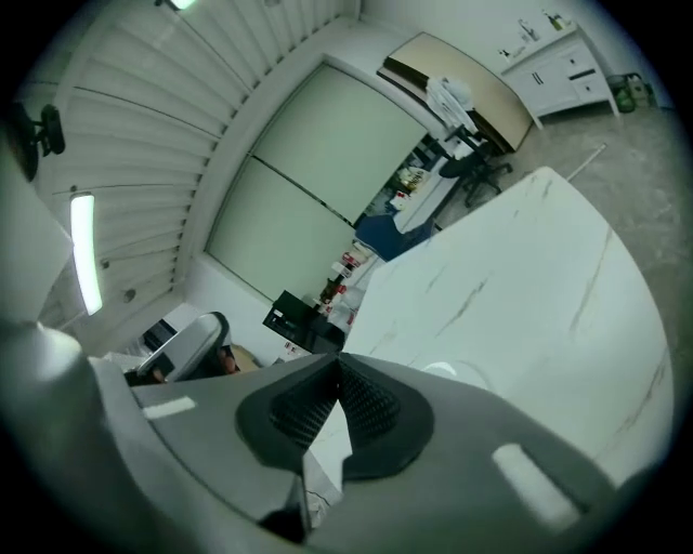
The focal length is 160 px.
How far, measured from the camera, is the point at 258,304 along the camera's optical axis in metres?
2.709

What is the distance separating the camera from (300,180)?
218.0 centimetres

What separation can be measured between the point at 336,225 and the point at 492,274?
2.323 m

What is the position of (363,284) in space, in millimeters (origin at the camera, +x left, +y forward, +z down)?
(-315, 2513, 158)

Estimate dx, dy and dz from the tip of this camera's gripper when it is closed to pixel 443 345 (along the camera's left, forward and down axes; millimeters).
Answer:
(-202, 168, 87)

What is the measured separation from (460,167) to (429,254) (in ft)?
5.400

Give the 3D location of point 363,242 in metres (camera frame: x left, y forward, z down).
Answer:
(-0.181, 1.436, -0.276)

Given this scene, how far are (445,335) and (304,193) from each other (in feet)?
8.174

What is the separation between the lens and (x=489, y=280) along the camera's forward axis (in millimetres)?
257

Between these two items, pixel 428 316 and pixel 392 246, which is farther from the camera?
pixel 392 246

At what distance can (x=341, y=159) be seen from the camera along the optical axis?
206.3cm

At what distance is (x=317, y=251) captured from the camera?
101.39 inches

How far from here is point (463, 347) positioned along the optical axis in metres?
0.235

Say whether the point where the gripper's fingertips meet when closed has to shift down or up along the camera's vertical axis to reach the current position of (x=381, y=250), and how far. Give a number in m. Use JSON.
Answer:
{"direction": "up", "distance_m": 0.261}

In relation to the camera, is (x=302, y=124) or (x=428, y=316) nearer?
(x=428, y=316)

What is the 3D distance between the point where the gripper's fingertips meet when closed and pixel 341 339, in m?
2.484

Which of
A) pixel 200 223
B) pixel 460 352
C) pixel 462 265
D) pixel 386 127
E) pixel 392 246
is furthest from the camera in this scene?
pixel 200 223

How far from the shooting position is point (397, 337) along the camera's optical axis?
1.307 feet

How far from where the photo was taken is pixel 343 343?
7.714 feet

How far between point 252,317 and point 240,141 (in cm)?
292.3

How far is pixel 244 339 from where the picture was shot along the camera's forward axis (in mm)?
3003

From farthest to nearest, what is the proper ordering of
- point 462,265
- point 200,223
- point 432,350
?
point 200,223 → point 462,265 → point 432,350

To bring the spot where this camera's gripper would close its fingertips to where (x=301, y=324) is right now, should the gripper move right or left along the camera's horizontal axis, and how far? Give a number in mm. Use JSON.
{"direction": "left", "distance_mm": 546}

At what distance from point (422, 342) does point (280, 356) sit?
3472 mm

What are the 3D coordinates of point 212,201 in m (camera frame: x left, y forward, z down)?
(2.039, 2.050, -1.132)

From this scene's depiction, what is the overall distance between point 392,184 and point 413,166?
25.87 inches

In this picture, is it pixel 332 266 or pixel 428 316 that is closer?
pixel 428 316
